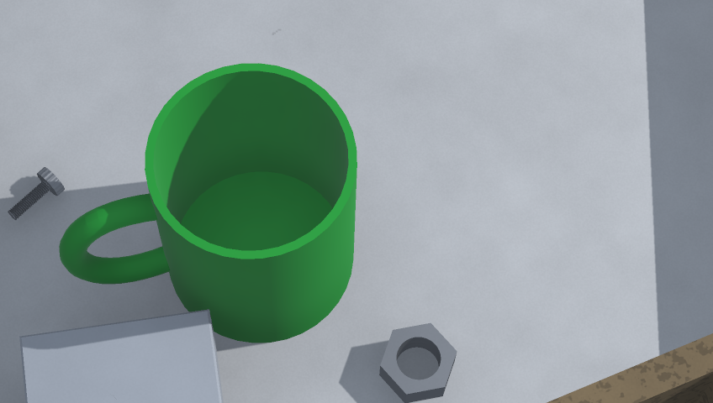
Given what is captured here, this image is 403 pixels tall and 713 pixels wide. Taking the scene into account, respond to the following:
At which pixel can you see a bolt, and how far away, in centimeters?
(38,192), 72.0 centimeters

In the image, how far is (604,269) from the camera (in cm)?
72.0

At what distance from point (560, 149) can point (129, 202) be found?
19.2 cm

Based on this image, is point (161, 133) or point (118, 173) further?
point (118, 173)

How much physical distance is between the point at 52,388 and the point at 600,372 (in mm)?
208

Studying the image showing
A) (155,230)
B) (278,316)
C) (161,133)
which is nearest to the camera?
(161,133)

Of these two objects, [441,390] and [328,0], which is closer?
[441,390]

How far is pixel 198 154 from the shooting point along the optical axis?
2.260ft

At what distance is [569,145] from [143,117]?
0.172 m

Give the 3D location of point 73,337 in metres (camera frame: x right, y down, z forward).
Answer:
(-0.103, 0.050, 0.669)

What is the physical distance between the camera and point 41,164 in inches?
28.82

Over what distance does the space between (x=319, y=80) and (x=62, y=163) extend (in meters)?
0.109

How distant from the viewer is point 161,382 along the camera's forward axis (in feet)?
2.175

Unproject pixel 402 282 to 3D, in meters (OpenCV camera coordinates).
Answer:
(0.018, 0.032, 0.716)

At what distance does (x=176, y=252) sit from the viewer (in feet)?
2.116

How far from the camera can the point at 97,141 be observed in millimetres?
736

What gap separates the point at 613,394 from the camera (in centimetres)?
57.6

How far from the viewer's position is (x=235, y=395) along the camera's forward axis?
69.9 cm
